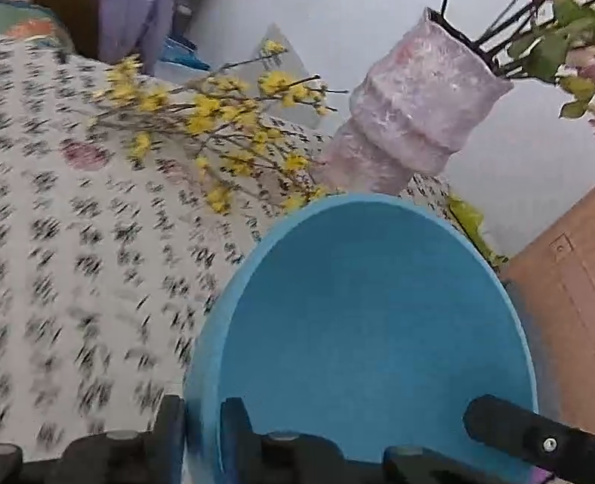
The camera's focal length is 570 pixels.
Compare the spot at pixel [117, 47] with the spot at pixel [500, 28]: which one is closer to the camera?
=> The spot at pixel [500, 28]
As seen in the photo, which lies farther from the camera: the spot at pixel [313, 73] or the spot at pixel [426, 143]?
=> The spot at pixel [313, 73]
Need the farther of the spot at pixel [442, 42] and the spot at pixel [387, 314] from the camera.
=> The spot at pixel [442, 42]
Estimate how far from the lens the spot at pixel [508, 380] is.
=> 21.2 cm
Find the distance between the spot at pixel [387, 314] and the spot at pixel [313, 73].
=> 123.7 cm
need distance the spot at pixel [426, 143] to the spot at pixel [508, 380]
=> 41.0 cm
